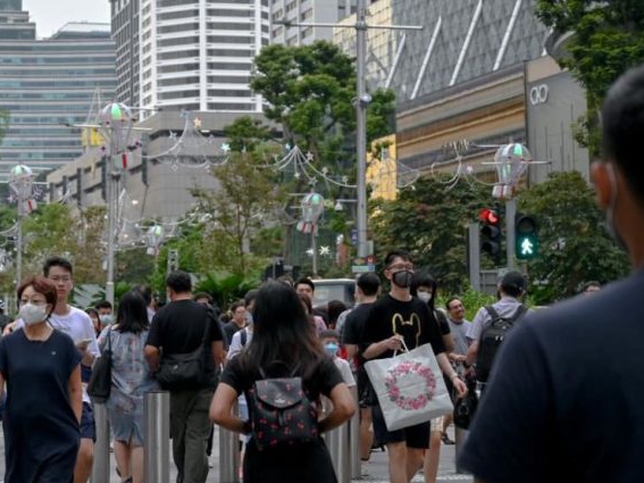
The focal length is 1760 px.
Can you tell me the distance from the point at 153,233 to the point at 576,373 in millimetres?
70783

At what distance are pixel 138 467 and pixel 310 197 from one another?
33.6 metres

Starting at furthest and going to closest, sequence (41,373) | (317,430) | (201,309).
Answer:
(201,309)
(41,373)
(317,430)

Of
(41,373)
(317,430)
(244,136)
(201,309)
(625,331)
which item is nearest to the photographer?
(625,331)

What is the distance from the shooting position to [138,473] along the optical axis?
13.6 meters

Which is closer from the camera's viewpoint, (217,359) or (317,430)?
(317,430)

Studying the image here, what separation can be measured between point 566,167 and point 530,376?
68169mm

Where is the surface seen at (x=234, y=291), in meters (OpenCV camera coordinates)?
(-1.85, 1.06, 37.15)

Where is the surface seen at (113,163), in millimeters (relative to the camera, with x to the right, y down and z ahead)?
(-4744, -1780, 39770)

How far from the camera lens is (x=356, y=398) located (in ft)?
44.4

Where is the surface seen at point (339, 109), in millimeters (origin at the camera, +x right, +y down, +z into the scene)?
(635, -4916, 65620)

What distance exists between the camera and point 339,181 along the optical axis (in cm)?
6818

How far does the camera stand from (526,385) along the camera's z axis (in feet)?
9.36

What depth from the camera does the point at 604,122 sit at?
3.04 metres

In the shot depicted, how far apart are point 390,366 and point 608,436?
28.2ft

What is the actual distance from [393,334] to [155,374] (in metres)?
2.06

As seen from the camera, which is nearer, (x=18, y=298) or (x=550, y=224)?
(x=18, y=298)

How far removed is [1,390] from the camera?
32.9 ft

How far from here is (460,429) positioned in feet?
44.8

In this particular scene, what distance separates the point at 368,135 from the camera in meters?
66.8

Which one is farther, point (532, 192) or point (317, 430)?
point (532, 192)

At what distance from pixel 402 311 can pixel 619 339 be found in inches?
360

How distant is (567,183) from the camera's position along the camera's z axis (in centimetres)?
5032
